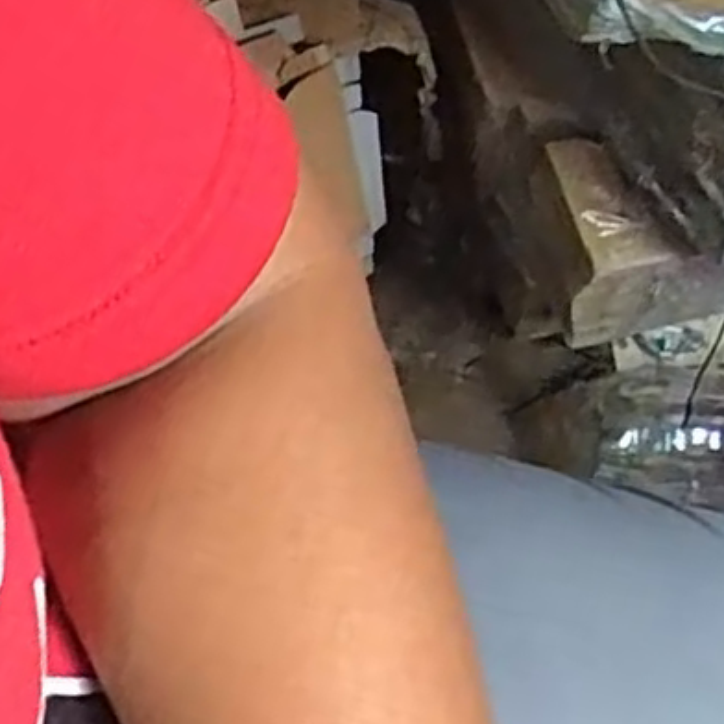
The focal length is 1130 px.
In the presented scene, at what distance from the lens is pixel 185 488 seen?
0.21 metres

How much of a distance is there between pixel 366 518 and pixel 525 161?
18.63 inches

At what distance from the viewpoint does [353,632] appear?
211 millimetres

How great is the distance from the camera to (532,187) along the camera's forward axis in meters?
0.66

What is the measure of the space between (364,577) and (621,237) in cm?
42.7

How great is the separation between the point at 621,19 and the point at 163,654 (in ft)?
0.93

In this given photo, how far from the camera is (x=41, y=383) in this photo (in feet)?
0.71

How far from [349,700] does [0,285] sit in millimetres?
96

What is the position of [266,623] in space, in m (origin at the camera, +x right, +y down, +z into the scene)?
(-0.017, 0.046, 0.208)

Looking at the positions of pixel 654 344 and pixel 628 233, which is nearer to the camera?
pixel 628 233

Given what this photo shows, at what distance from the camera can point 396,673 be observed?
21.4 cm

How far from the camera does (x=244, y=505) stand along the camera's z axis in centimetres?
21.2

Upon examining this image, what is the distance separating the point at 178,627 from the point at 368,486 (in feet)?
0.14

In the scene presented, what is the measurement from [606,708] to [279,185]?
0.515 ft

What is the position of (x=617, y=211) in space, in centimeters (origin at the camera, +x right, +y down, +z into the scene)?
(13.8, -8.2, 60.5)

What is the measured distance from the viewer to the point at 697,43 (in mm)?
394

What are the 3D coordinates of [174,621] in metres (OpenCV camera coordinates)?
(-0.034, 0.047, 0.210)

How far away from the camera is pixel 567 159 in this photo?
0.63m

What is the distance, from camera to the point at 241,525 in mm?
211
